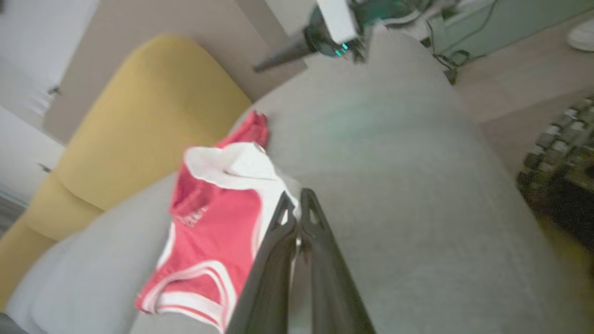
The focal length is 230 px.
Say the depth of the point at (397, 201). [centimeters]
Roughly 20.3 cm from the viewpoint.
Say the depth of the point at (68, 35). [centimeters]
Roughly 115.4 cm from the viewpoint.
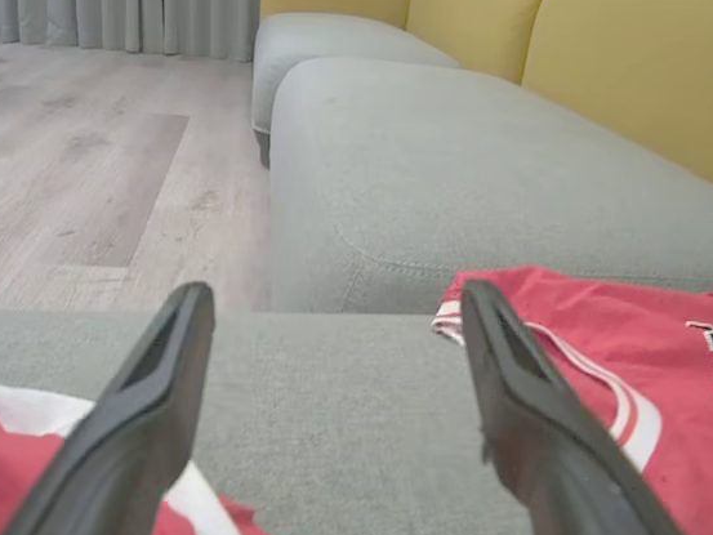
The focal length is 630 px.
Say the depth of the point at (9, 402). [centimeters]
Roughly 20.8 cm from the viewpoint.
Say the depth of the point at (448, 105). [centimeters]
Roughly 98.1 cm from the viewpoint.
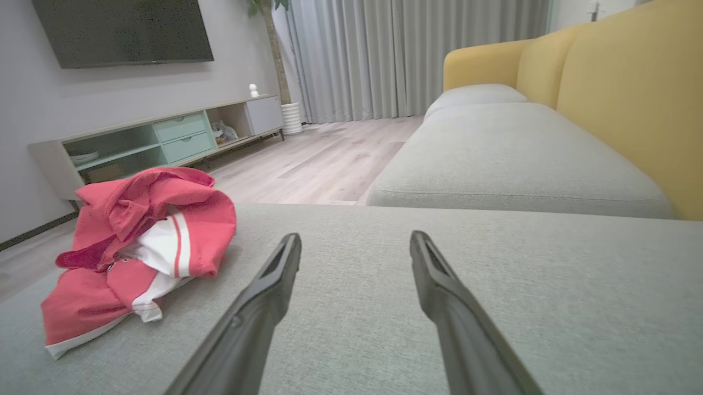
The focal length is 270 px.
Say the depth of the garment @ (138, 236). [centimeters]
Roughly 30.5 cm from the viewpoint.
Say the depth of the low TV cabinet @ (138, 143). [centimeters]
Roughly 192.3 cm from the viewpoint.
